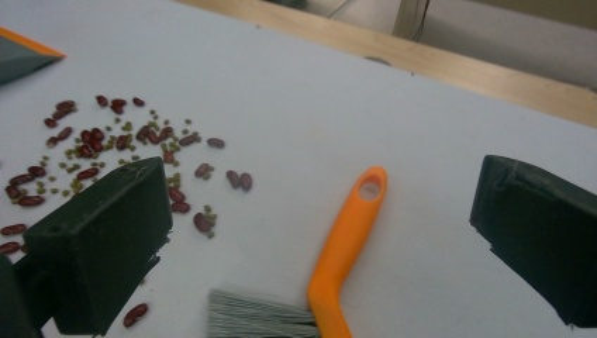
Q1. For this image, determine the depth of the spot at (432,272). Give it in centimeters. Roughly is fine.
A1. 20 cm

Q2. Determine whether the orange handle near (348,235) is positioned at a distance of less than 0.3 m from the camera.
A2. yes

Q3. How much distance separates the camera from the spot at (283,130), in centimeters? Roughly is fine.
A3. 28 cm

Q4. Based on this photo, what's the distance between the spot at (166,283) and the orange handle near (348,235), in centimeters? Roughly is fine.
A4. 12 cm

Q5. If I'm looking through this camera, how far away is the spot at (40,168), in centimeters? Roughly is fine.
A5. 24 cm

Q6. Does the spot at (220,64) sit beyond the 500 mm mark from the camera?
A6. no

